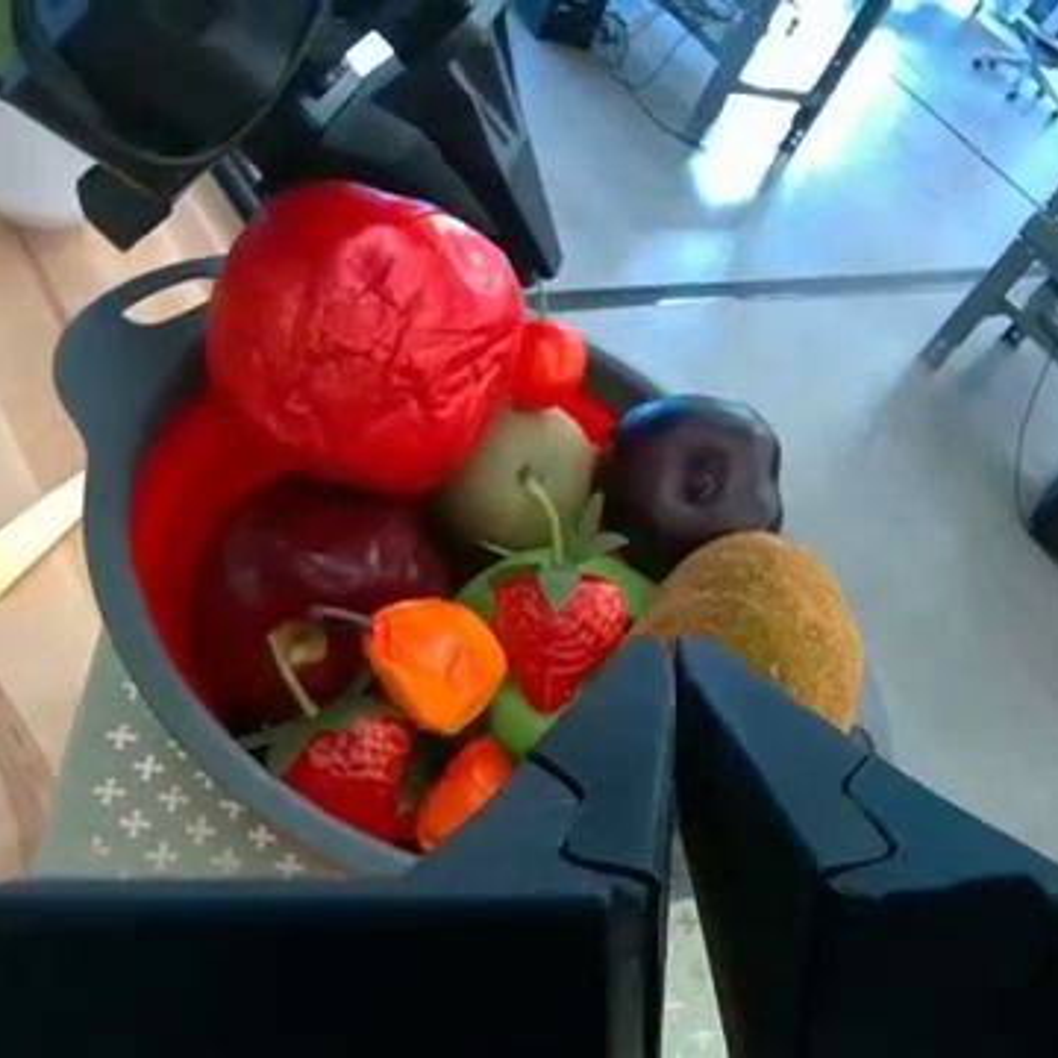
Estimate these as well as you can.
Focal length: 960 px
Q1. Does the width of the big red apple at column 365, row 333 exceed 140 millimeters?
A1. No.

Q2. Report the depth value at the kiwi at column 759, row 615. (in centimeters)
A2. Seen from the camera, the kiwi at column 759, row 615 lies at a depth of 21.6 centimeters.

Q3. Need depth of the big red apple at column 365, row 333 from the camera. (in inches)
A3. The camera is separated from the big red apple at column 365, row 333 by 8.8 inches.

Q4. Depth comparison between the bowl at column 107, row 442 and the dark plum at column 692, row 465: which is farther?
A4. Between the dark plum at column 692, row 465 and the bowl at column 107, row 442, the one that lies farther from the camera is the dark plum.

